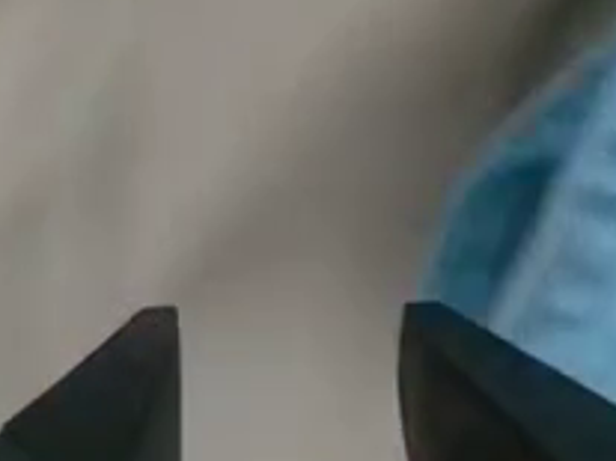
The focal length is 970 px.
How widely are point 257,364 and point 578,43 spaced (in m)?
0.068

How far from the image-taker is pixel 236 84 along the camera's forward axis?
0.455 feet

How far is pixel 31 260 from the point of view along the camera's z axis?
0.452ft

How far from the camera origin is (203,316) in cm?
14.8

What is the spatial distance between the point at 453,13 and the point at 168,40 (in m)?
0.041

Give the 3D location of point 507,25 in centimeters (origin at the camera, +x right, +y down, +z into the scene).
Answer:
(2.8, -3.0, 14.1)

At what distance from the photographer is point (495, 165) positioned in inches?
5.87

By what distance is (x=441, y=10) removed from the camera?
139mm

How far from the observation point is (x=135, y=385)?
8.0 cm

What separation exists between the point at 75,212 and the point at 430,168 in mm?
53

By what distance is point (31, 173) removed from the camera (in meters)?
0.136

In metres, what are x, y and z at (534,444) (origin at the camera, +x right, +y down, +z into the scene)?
(0.017, 0.016, 0.076)

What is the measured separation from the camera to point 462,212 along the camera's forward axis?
0.151 meters

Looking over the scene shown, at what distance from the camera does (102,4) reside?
0.434ft

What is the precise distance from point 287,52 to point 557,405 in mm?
74

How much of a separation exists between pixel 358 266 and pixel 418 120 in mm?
24

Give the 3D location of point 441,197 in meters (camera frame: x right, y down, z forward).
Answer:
(0.020, -0.005, 0.150)
